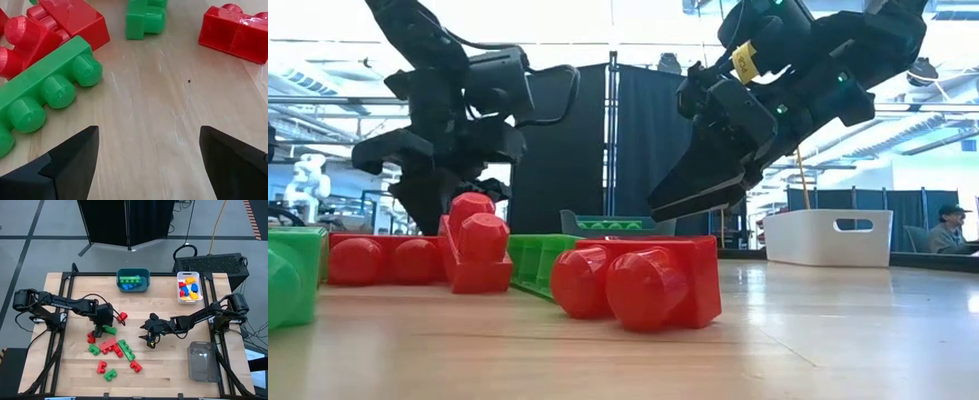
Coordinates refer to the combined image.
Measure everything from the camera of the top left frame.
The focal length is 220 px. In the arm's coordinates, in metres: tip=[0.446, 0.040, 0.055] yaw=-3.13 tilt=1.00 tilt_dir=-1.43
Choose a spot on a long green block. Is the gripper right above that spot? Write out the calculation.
Long green block: pixel (24, 102)
Where the gripper would land: (160, 170)
Offset right in the image ~ -0.102 m
Offset up in the image ~ 0.050 m
Image right, in the arm's axes = (cos(yaw), sin(yaw)) = (cos(-3.13), sin(-3.13)) = (-1.000, -0.012)
Image up, in the arm's axes = (-sin(yaw), cos(yaw)) = (0.012, -1.000)
Move = offset right * image right + offset up * image up = -0.102 * (-1.000, -0.012) + 0.050 * (0.012, -1.000) = (0.103, -0.049) m
Target = tip + move = (0.446, 0.040) + (0.103, -0.049) = (0.549, -0.009) m
Distance to move = sqrt(0.103**2 + (-0.049)**2) = 0.114 m
Lined up (within 0.02 m)? 0.114 >= 0.02, so no
